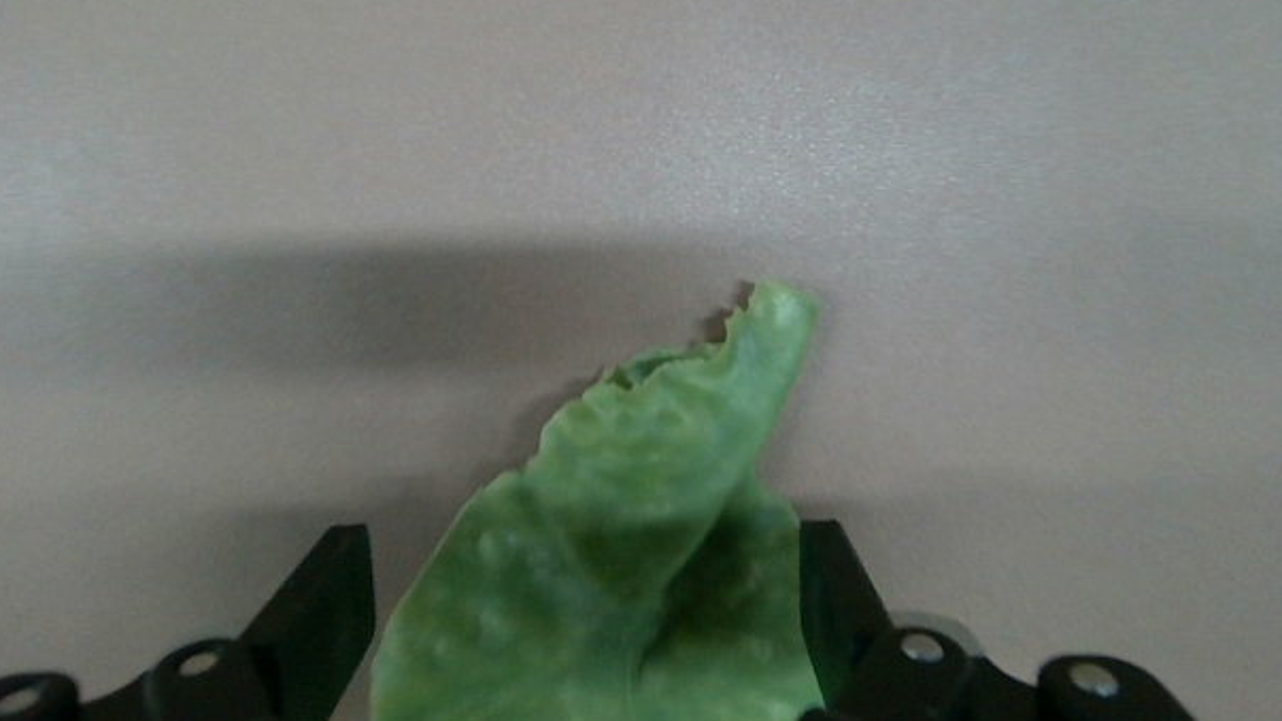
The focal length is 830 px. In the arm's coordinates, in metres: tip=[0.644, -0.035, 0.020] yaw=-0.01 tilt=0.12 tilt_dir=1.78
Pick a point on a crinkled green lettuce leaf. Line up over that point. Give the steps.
Crinkled green lettuce leaf: pixel (604, 600)
Where the gripper would land: (586, 543)
Offset right in the image ≈ 0.004 m
Offset up in the image ≈ -0.009 m
Image right, in the arm's axes = (cos(yaw), sin(yaw)) = (cos(-0.01), sin(-0.01)) = (1.000, -0.010)
Image up, in the arm's axes = (-sin(yaw), cos(yaw)) = (0.010, 1.000)
Move = offset right × image right + offset up × image up = 0.004 × (1.000, -0.010) + (-0.009) × (0.010, 1.000) = (0.004, -0.009) m
Goal = tip + move = (0.644, -0.035) + (0.004, -0.009) = (0.648, -0.044) m
Length of the move = √(0.004² + (-0.009)²) = 0.010 m
Lined up already (within 0.02 m)? 0.010 < 0.02, so yes
